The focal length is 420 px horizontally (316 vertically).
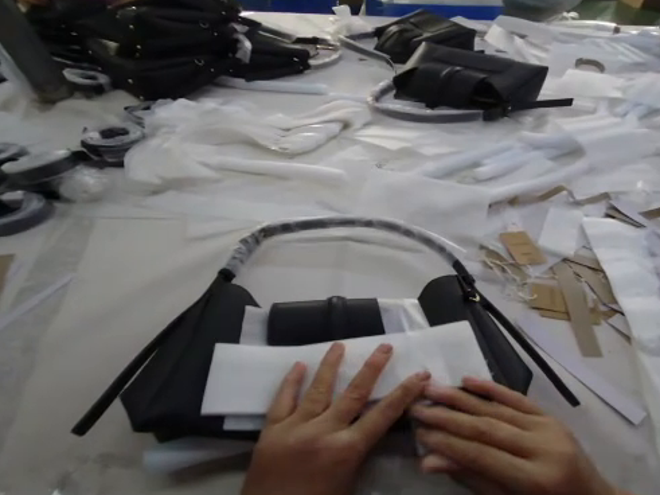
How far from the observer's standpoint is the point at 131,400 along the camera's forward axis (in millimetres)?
345

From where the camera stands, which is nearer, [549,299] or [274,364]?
[274,364]

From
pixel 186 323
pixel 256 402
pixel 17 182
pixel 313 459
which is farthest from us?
pixel 17 182

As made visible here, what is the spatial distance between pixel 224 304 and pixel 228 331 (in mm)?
37

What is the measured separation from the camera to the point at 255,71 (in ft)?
2.97

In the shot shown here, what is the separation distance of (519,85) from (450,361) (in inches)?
27.27

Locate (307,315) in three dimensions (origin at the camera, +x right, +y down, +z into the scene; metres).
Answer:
(-0.018, 0.085, 0.420)

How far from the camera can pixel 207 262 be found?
548 mm

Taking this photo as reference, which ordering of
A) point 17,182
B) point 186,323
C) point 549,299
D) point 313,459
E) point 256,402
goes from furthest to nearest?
point 17,182 → point 549,299 → point 186,323 → point 256,402 → point 313,459

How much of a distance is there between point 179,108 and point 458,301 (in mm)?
679

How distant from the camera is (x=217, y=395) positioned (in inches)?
13.56

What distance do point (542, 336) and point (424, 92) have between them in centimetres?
61.4

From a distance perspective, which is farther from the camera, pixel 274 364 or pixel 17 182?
pixel 17 182

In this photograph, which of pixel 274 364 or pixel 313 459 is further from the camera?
pixel 274 364

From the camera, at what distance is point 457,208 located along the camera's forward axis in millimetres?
555

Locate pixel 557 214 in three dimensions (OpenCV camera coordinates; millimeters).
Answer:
(328, -63, 557)

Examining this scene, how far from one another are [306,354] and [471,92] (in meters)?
0.67

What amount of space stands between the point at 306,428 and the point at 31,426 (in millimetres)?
262

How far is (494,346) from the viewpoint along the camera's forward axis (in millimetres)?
367

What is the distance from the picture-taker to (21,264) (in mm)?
579

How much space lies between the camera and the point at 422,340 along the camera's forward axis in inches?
14.50

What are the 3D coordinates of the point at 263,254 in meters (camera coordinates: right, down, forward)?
(-0.080, 0.010, 0.553)

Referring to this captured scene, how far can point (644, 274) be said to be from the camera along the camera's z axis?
0.46 m
